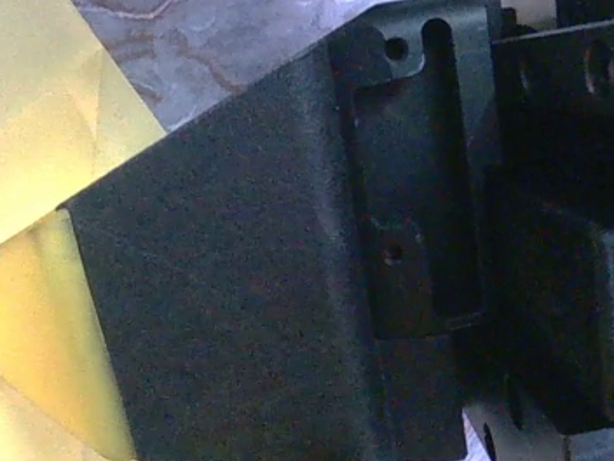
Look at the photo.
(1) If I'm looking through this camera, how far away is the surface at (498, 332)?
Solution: 9.1 centimetres
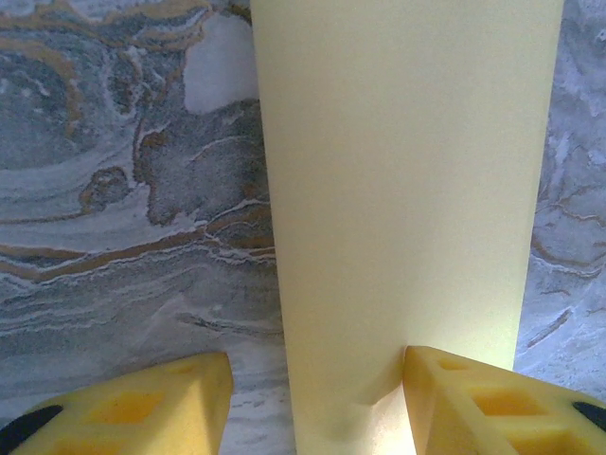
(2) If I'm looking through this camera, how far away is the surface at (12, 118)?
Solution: 6.2 centimetres
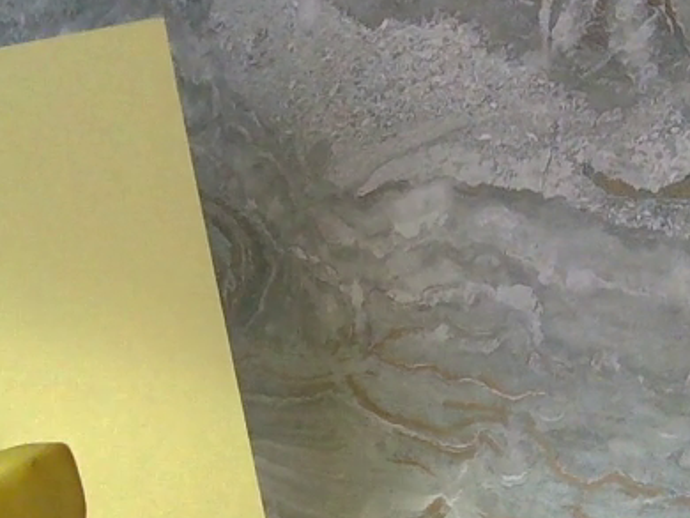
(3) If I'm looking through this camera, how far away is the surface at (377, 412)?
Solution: 22.2 centimetres
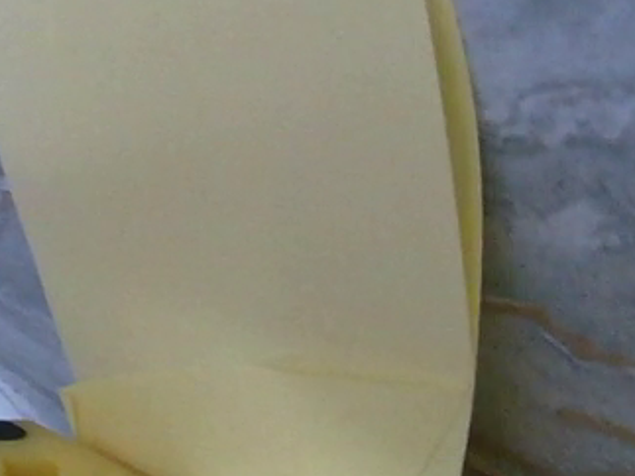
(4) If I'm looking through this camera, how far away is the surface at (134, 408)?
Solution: 13.6 centimetres
